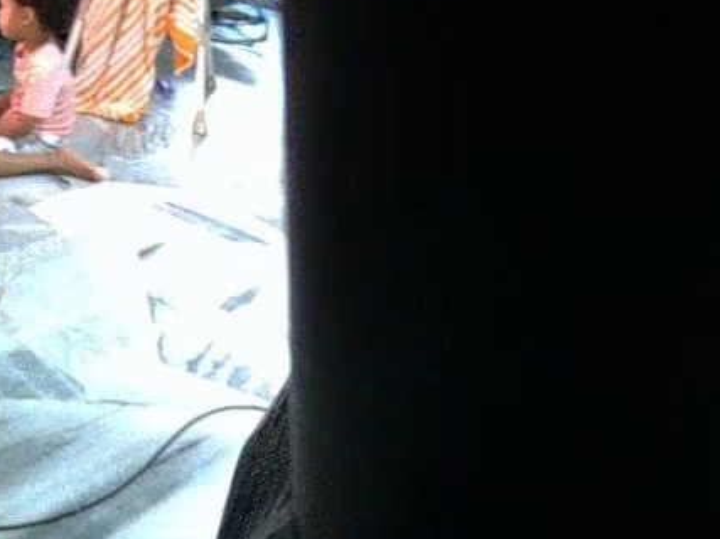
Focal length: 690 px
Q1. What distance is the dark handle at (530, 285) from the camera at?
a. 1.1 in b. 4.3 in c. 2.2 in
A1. c

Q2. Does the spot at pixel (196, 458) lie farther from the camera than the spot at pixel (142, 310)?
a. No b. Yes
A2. a

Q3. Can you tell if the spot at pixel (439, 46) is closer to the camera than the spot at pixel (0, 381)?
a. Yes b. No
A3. a

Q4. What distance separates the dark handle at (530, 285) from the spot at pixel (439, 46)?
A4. 0.8 in

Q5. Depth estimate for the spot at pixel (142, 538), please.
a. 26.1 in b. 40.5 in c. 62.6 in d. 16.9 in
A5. b

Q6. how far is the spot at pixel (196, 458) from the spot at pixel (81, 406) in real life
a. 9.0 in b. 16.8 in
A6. a

